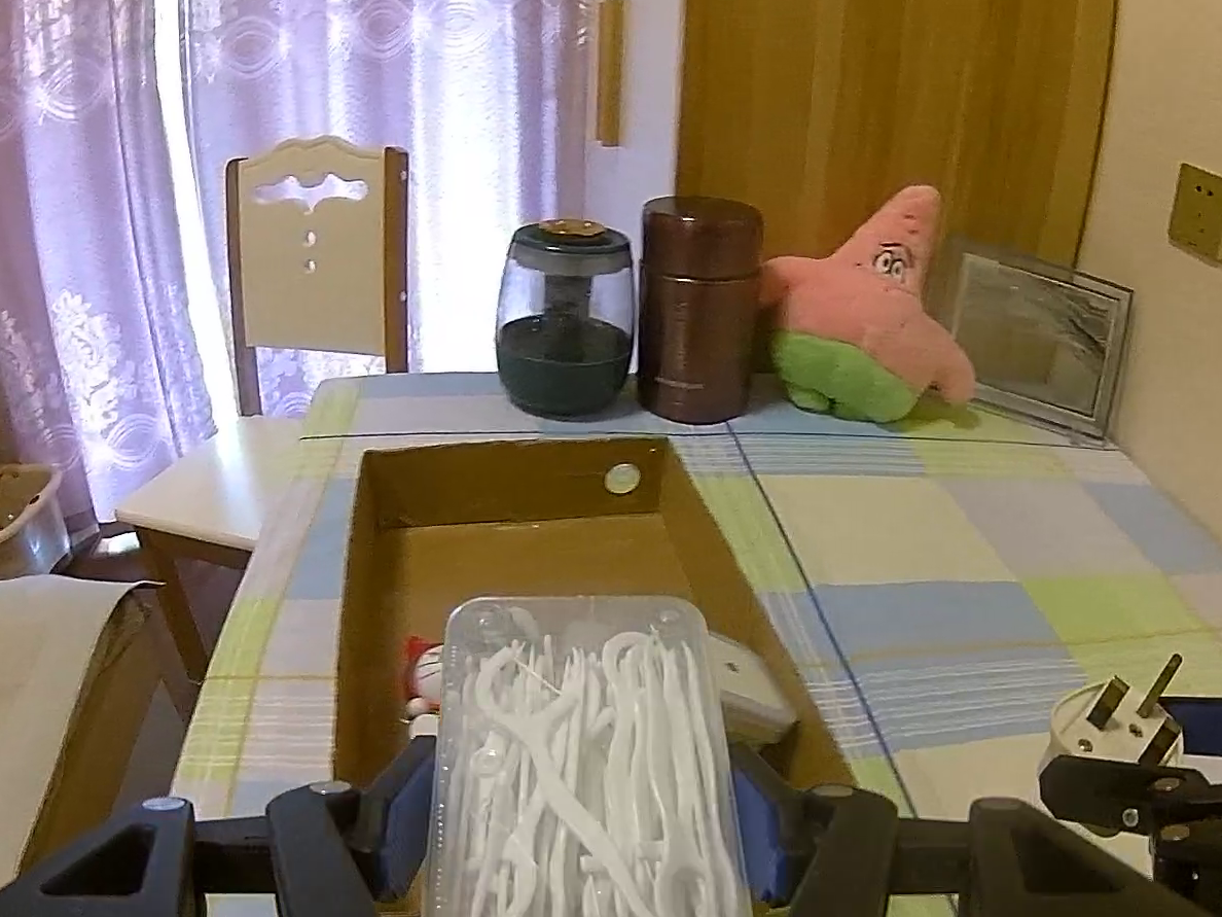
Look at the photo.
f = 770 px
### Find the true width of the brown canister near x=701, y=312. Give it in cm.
10.8 centimeters

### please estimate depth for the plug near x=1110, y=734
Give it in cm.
18.6 centimeters

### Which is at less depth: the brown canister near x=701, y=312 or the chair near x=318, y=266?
the brown canister

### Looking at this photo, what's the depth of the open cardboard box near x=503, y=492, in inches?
20.9 inches

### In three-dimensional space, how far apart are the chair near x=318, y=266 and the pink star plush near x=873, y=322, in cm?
97.2 centimeters

